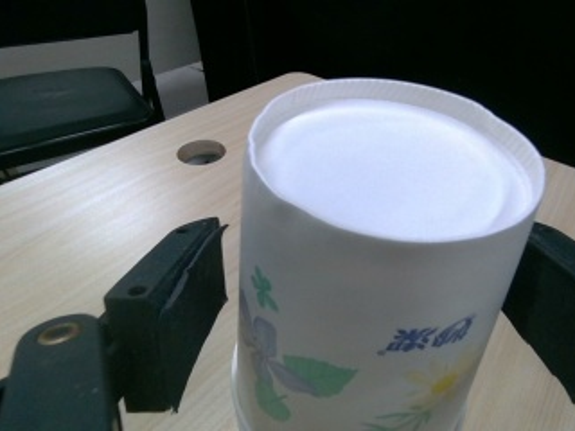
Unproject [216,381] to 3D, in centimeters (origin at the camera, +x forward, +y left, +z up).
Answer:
(22.7, 4.0, -9.5)

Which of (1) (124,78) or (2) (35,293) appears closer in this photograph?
(2) (35,293)

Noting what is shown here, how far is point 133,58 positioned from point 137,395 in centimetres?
157.8

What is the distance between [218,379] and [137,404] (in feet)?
0.554

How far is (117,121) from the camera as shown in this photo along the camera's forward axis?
95.8cm

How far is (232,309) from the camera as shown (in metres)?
0.264

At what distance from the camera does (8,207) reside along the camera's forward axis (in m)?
0.346

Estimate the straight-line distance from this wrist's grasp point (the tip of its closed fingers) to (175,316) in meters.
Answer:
0.057

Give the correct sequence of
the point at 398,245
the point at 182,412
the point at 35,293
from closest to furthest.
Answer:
1. the point at 398,245
2. the point at 182,412
3. the point at 35,293

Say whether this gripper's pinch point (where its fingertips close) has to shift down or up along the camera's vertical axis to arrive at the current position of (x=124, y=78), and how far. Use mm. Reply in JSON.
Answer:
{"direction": "up", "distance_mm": 391}

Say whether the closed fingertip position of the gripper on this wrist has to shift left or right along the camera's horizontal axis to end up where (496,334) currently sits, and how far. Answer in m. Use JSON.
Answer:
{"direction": "right", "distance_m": 0.119}

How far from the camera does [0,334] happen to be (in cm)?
25.3

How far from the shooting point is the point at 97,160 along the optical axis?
0.399 m

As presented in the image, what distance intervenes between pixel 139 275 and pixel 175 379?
0.020 m

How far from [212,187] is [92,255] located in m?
0.114

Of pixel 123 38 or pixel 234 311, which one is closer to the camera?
pixel 234 311

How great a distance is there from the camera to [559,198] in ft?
1.159

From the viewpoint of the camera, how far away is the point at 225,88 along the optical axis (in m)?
1.425

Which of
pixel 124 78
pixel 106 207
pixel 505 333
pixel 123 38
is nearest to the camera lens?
pixel 505 333

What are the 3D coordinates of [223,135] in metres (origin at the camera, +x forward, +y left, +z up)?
(0.438, 0.069, 0.088)

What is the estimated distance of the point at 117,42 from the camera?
1.376 m

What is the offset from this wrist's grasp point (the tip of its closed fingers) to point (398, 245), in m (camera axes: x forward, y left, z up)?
(-0.052, 0.002, 0.003)

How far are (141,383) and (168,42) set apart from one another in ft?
5.570

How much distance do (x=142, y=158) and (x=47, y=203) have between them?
0.092 meters

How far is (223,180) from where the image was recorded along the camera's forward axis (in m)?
0.374

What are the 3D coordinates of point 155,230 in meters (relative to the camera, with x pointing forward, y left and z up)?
(0.323, 0.105, -0.012)
